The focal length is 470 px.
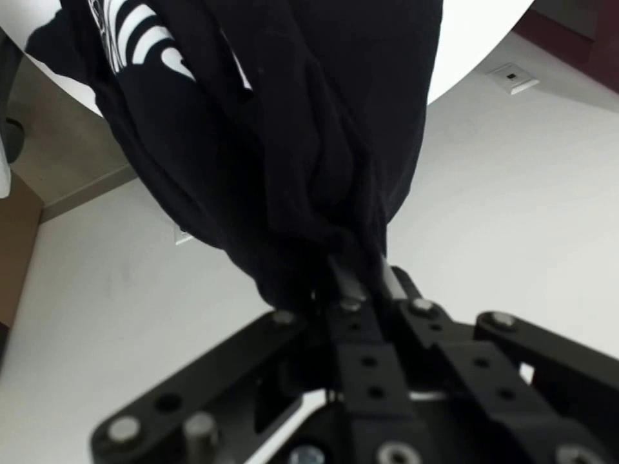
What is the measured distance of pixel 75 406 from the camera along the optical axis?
96.5cm

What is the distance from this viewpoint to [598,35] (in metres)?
1.01

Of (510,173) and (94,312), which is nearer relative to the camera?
(510,173)

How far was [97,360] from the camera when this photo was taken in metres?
1.03

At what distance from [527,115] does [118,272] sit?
1.06 meters

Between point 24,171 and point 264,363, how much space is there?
5.705ft

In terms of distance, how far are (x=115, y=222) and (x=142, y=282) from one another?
33.8 cm

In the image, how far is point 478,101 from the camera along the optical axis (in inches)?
46.54

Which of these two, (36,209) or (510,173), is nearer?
(510,173)

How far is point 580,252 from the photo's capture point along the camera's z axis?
2.728 ft

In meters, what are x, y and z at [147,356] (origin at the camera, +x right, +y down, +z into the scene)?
(-0.348, 0.268, 0.989)

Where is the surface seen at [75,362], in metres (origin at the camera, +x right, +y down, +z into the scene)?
(-0.542, 0.302, 1.053)

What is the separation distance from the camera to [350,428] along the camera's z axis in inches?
3.26

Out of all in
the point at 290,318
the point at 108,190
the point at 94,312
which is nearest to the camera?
the point at 290,318

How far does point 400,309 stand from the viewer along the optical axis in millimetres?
134

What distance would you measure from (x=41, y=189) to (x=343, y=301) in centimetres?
175.7

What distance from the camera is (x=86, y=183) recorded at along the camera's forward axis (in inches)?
64.65

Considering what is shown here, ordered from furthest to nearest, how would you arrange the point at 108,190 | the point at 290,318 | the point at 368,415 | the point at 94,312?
the point at 108,190 → the point at 94,312 → the point at 290,318 → the point at 368,415

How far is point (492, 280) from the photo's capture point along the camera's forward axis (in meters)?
0.85

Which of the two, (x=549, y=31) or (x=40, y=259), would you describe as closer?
(x=549, y=31)

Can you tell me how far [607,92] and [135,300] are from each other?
3.767ft

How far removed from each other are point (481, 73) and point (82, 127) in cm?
121.1

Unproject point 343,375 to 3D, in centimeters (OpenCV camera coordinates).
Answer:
(0.7, 2.9, 9.6)
